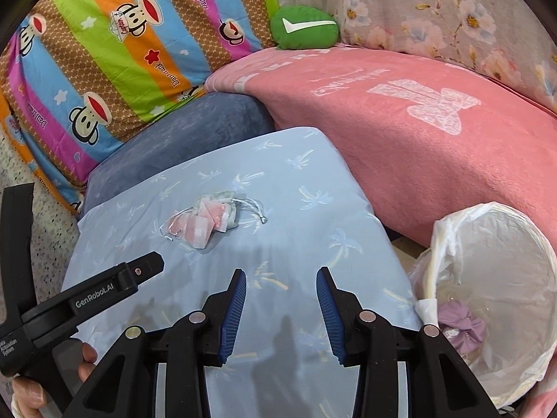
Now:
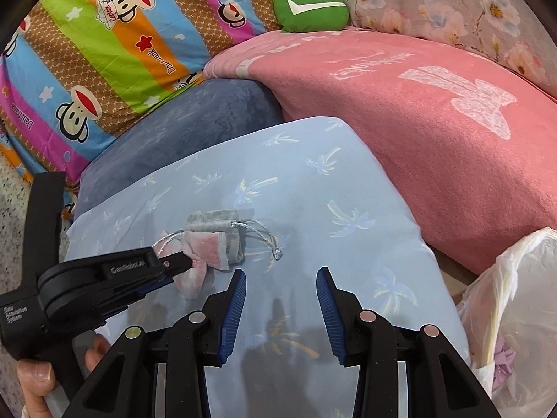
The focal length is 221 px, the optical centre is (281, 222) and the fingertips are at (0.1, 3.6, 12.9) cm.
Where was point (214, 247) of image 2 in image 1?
[220, 212]
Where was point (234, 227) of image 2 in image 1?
[233, 203]
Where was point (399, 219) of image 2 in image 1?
[352, 197]
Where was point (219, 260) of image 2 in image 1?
[221, 223]
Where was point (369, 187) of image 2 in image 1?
[331, 177]
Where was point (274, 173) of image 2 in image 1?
[262, 169]
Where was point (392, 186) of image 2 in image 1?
[350, 175]
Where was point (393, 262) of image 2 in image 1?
[345, 225]
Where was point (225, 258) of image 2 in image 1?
[226, 223]
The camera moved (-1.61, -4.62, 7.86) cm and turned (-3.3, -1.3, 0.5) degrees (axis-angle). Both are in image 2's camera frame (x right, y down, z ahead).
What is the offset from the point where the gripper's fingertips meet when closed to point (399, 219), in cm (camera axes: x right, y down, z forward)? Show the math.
In image 1: (352, 197)
Lens distortion: too large to triangulate
Depth ≈ 19.1 cm
Right of the camera ≈ 11.4 cm
Down from the camera ≈ -0.3 cm
From the fingertips = (right, down, depth) - fingertips = (11.4, -0.3, 19.1) - (0.1, 3.6, 12.9) = (11.3, -3.9, 6.2) cm
Would closing now pinch that exact spot? no
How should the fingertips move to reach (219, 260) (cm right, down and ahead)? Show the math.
In image 1: (221, 223)
Lens distortion: small
Corrected for the turn = (221, 223) rotated by (3.3, 1.3, -0.5) degrees = (226, 211)
Parallax in y = 211 - 260 = -49 px
Pixels from centre = 211 - 222 = -11 px
Depth = (focal length * move down - pixels from centre * move ahead) / parallax = (221 * (-4.62) - (-11) * 7.86) / (-49) = (-1021.02 - (-86.46)) / (-49) = -934.56 / (-49) = 19.1 cm
Right of the camera ≈ -5.6 cm
Down from the camera ≈ 3.4 cm
From the fingertips = (right, down, depth) - fingertips = (-5.6, 3.4, 19.1) - (0.1, 3.6, 12.9) = (-5.7, -0.2, 6.2) cm
Would closing now pinch that exact spot? no
